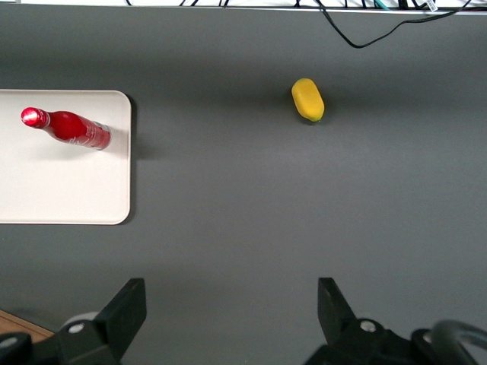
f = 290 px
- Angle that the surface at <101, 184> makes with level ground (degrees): 0°
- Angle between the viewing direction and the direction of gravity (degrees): 1°
